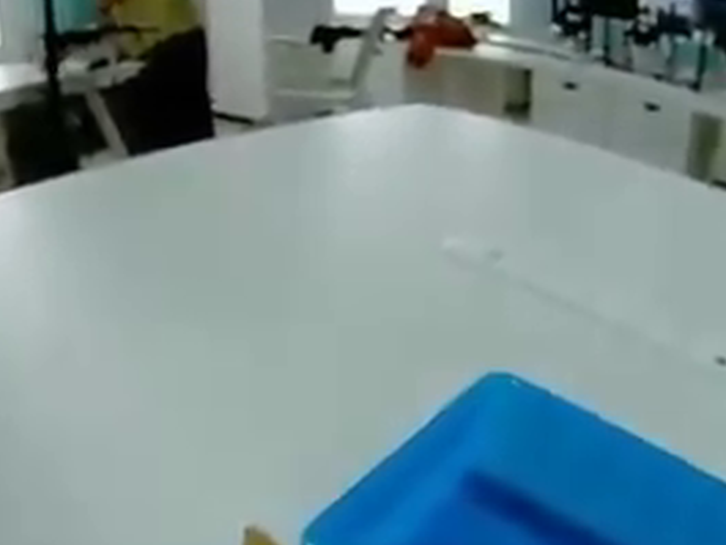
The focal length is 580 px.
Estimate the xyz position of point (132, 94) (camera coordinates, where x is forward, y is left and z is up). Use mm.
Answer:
(2097, 880, 723)

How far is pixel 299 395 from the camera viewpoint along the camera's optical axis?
11.62 inches

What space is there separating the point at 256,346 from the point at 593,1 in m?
5.457

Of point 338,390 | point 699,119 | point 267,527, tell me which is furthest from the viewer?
point 699,119

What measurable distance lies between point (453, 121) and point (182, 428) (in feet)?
2.671

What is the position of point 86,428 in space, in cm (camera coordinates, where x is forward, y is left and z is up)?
(25.5, 13.4, -7.6)

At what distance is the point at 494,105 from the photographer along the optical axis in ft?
11.538

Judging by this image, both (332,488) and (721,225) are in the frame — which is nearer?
(332,488)

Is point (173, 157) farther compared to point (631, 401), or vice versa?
point (173, 157)

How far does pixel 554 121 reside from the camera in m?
2.577

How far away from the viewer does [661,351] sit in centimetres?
36.1

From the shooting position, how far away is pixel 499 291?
41.7 cm

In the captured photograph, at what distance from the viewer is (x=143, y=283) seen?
394 mm

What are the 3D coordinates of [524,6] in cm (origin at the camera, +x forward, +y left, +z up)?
(579.8, -187.2, 291.4)

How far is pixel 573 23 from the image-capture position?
4847 mm

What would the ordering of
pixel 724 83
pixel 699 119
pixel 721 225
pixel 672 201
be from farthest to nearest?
pixel 724 83
pixel 699 119
pixel 672 201
pixel 721 225

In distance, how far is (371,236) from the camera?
49.0 cm

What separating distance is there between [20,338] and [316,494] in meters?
0.220

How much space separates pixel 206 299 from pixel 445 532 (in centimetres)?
23.0

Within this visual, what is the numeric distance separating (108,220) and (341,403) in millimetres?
331

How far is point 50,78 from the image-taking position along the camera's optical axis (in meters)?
1.505

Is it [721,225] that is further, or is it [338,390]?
[721,225]

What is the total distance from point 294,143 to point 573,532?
0.650m
